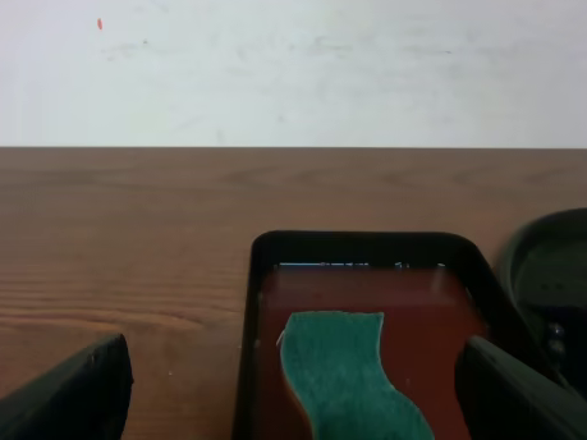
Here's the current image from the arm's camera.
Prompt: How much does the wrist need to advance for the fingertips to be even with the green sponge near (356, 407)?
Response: approx. 9.8 centimeters

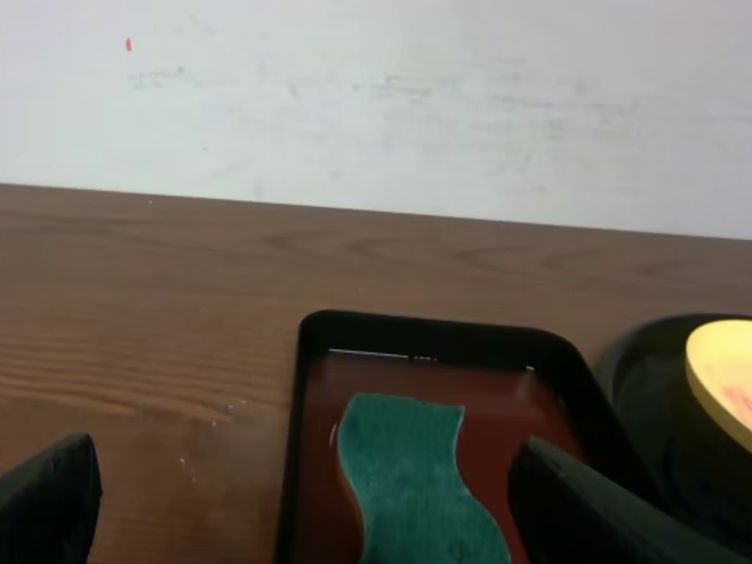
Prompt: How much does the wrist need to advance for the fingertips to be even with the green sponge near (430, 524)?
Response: approx. 9.0 centimeters

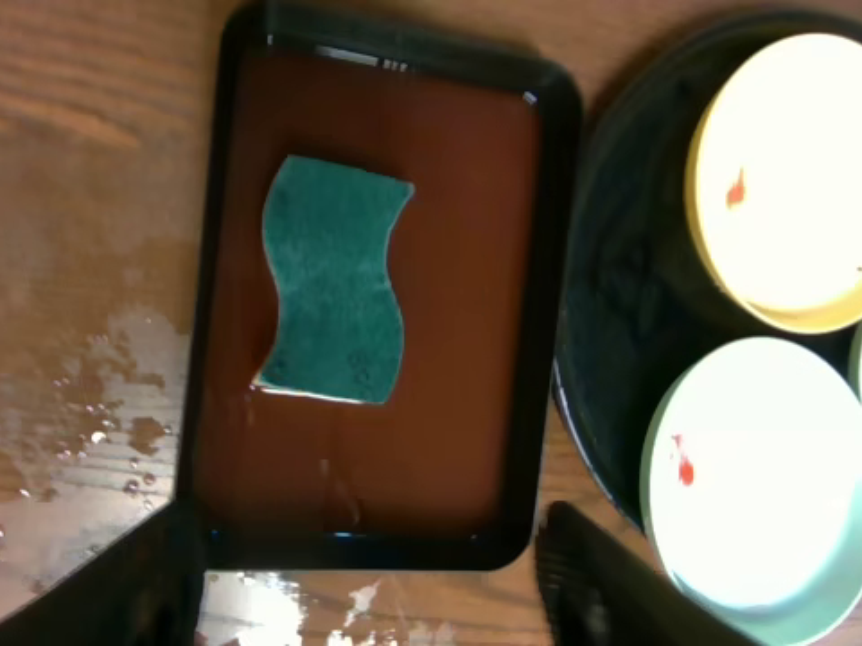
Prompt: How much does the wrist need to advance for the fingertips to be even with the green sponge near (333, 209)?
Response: approx. 21.3 centimeters

